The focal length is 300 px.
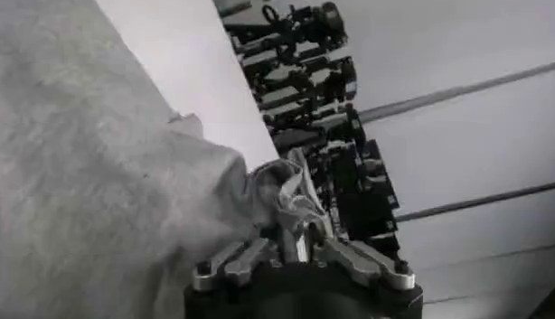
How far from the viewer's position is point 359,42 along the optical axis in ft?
5.136

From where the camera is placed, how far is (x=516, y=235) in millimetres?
2865

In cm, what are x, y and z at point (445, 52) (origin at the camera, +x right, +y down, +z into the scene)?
(92.2, -58.6, 163.9)

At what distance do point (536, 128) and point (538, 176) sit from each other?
0.617 m

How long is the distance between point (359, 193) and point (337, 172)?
27.9cm

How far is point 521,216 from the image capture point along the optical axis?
2.667 meters

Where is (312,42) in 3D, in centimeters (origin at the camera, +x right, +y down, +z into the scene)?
(12.2, -41.1, 104.7)

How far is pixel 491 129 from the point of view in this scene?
80.81 inches

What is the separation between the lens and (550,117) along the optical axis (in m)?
2.003

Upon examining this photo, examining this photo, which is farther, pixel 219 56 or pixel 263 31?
pixel 263 31

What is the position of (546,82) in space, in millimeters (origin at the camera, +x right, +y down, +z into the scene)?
(1627, -465, 1809)

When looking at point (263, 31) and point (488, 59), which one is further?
point (488, 59)

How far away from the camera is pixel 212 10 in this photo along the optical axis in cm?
48.7

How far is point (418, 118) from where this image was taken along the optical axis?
1.964 metres

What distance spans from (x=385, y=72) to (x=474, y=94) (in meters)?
0.624

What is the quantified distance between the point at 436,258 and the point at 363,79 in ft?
7.584

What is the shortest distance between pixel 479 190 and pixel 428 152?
754 millimetres

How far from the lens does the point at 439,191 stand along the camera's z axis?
2491mm

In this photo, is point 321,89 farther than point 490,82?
No

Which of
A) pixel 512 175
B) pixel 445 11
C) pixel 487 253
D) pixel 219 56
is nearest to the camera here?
pixel 219 56

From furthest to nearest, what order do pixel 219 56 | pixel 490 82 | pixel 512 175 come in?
pixel 512 175, pixel 490 82, pixel 219 56

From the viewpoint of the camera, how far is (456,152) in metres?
2.190

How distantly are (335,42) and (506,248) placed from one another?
3.206 metres
